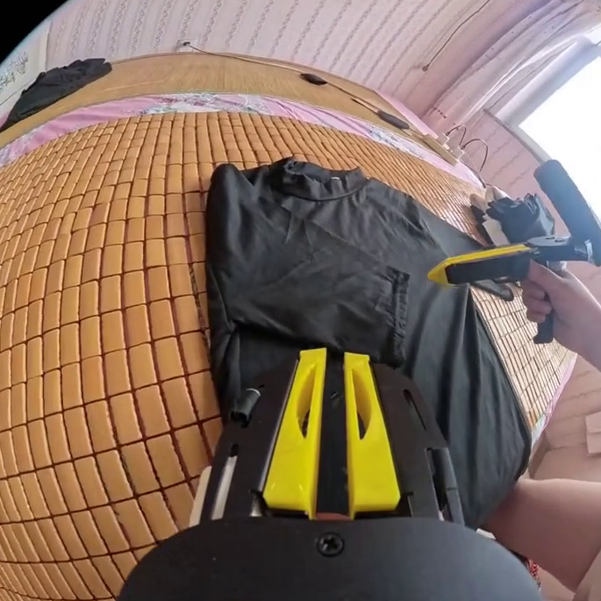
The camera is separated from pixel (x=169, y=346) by 20.5 centimetres.
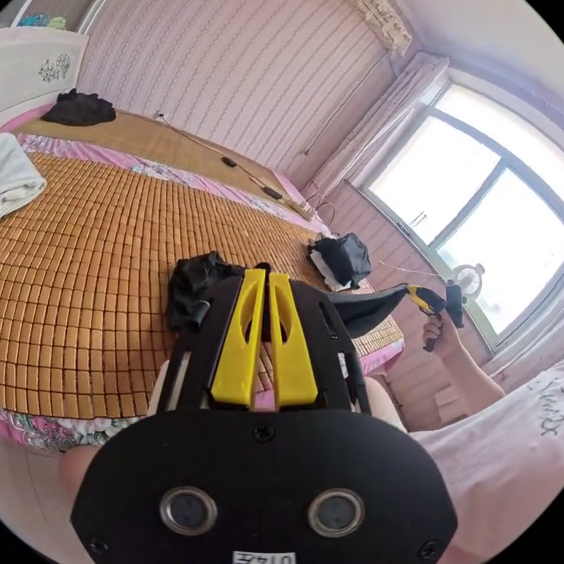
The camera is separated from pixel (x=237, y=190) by 108.9 centimetres.
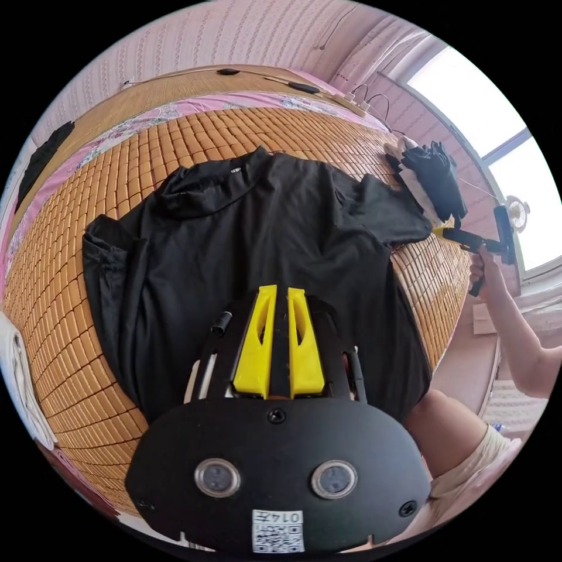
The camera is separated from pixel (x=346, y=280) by 24.1 centimetres.
